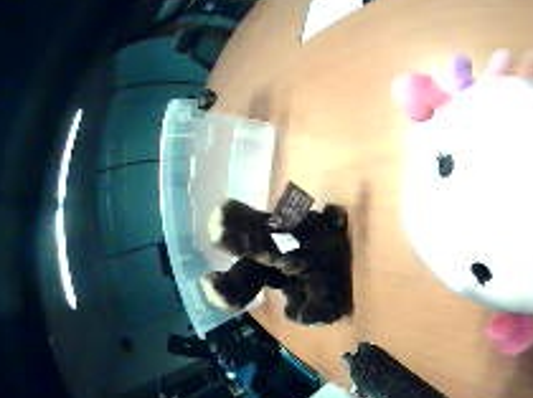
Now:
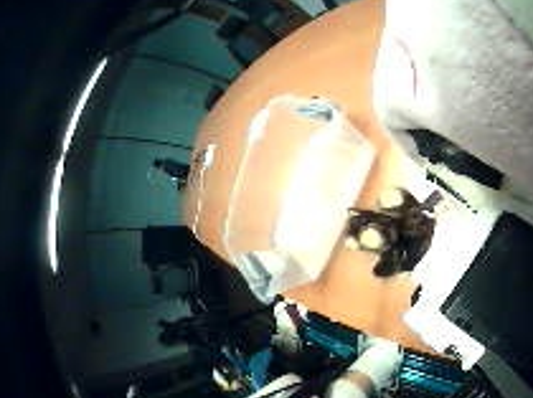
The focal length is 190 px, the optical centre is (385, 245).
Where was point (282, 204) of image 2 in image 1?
hidden
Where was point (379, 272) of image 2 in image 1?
[289, 314]
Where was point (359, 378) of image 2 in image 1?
out of view
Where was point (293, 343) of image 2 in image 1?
hidden
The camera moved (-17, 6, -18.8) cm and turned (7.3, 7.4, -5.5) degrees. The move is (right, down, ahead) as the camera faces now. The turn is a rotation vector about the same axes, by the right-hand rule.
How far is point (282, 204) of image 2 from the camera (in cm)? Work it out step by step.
Same point in image 1: hidden, so can't triangulate
Depth by eye ≈ 57.5 cm
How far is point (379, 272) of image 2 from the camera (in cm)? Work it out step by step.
Same point in image 1: (289, 314)
Lens distortion: too large to triangulate
Depth by eye ≈ 40.6 cm
